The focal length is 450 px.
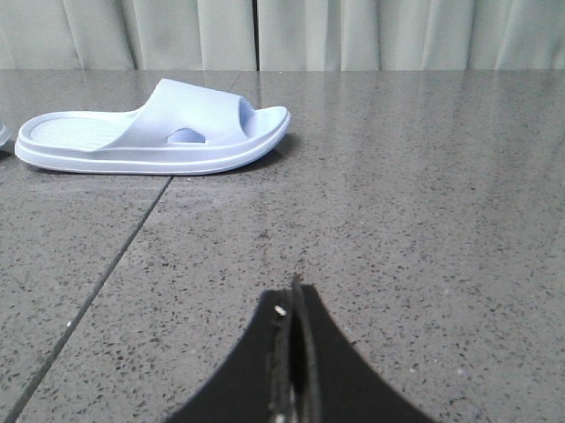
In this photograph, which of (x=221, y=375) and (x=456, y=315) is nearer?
(x=221, y=375)

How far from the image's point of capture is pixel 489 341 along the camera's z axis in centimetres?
21.1

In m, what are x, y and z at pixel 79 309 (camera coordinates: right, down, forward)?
(-0.104, 0.050, 0.234)

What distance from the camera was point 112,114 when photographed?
1.403ft

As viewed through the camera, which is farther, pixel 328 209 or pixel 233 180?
pixel 233 180

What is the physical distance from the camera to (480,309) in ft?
0.752

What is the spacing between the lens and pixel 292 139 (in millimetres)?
443

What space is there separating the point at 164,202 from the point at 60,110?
0.297m

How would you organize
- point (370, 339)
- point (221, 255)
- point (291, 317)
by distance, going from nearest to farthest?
1. point (291, 317)
2. point (370, 339)
3. point (221, 255)

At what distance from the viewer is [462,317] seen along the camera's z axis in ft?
0.736

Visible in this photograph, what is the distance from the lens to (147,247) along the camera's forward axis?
281mm

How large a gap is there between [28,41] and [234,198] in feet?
1.959

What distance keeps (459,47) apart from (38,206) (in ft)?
2.039

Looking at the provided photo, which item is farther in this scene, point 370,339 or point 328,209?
point 328,209

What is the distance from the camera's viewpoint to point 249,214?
31.5 cm

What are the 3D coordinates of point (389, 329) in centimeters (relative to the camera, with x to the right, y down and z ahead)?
(5.1, 5.7, 21.8)

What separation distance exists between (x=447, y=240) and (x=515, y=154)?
172 millimetres

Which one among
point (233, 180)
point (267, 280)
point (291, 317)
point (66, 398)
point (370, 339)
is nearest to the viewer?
point (291, 317)

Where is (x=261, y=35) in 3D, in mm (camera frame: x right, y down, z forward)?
(-32, -274, 691)

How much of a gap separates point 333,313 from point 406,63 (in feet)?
1.909

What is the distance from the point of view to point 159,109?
0.366 metres

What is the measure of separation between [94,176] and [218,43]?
411mm

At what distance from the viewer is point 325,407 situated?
66mm
